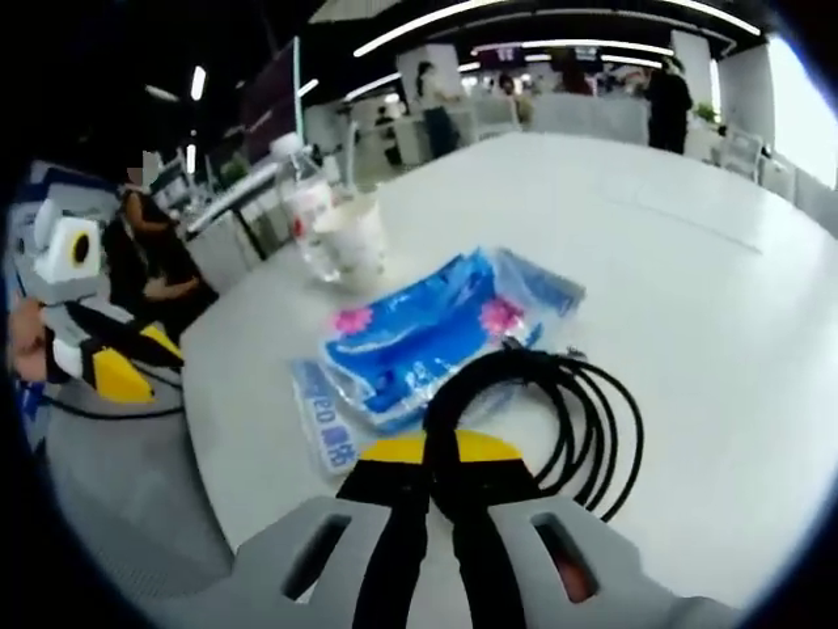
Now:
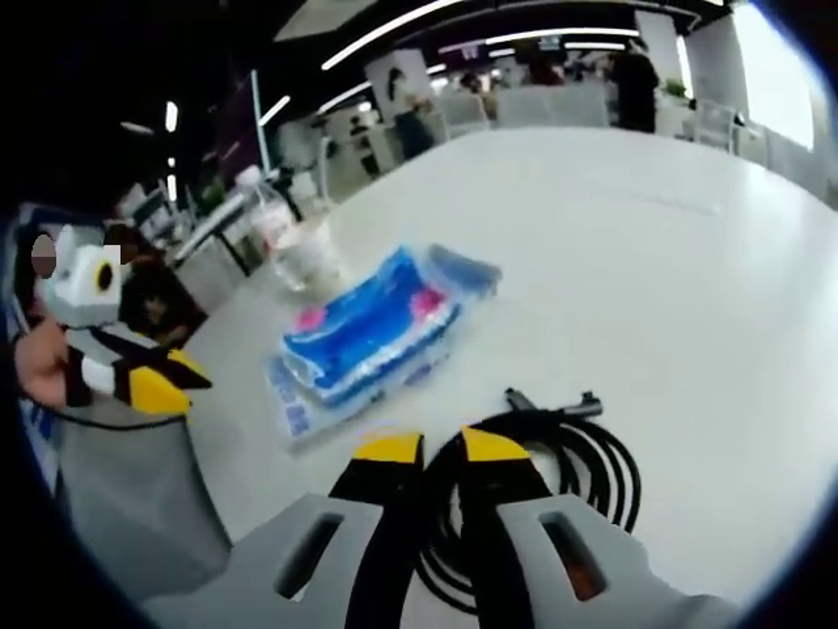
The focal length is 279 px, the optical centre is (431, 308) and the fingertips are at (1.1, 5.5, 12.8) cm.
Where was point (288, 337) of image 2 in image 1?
[332, 344]
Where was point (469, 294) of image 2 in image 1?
[547, 311]
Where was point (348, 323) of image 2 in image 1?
[411, 334]
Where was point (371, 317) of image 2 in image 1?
[436, 329]
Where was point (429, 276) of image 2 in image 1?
[505, 287]
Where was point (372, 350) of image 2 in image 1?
[439, 370]
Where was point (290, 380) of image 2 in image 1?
[329, 396]
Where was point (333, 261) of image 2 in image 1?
[379, 253]
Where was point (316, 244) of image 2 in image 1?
[361, 231]
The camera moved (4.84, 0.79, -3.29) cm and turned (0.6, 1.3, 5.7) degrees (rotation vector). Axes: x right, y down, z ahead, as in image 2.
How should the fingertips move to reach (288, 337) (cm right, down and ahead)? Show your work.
Same point in image 1: (332, 344)
Lens distortion: too large to triangulate
Estimated depth ≈ 19.5 cm
Right of the camera ≈ -11.0 cm
Down from the camera ≈ 2.3 cm
From the fingertips = (right, down, depth) - fingertips = (-11.0, 2.3, 19.5) - (1.1, 5.5, 12.8) = (-12.1, -3.2, 6.7) cm
Is that point where the fingertips would close? no
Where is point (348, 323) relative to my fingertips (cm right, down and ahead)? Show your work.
Same point in image 1: (411, 334)
Lens distortion: small
Without the rotation = (411, 334) rotated by (-0.6, -1.3, -5.7) degrees = (407, 339)
Disparity in x = 407 - 348 = 59 px
Pixels from centre = 407 - 431 = -24 px
Depth = (focal length · move right - pixels from centre · move ahead) / disparity = (279 · 4.84 - (-24) · (-3.29)) / 59 = (1350.36 - 78.96) / 59 = 1271.4 / 59 = 21.5 cm
Right of the camera = (x - centre x) · depth / focal length = (348 - 431) · 21.5 / 279 = -6.4 cm
Down from the camera = (y - centre y) · depth / focal length = (323 - 308) · 21.5 / 279 = 1.2 cm
From the fingertips = (right, down, depth) - fingertips = (-6.4, 1.2, 21.5) - (1.1, 5.5, 12.8) = (-7.5, -4.3, 8.7) cm
Is that point where the fingertips would close? no
